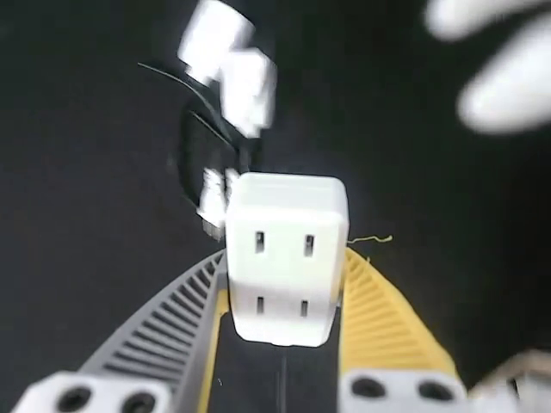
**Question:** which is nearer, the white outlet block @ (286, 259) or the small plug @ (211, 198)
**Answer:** white outlet block

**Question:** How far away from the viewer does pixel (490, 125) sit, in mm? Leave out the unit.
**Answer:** 249

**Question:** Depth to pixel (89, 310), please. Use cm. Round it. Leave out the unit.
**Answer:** 36

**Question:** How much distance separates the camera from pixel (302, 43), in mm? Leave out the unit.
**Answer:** 278

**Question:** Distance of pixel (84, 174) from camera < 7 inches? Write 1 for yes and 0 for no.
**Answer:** 0

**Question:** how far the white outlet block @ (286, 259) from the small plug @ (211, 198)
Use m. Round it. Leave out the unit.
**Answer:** 0.20

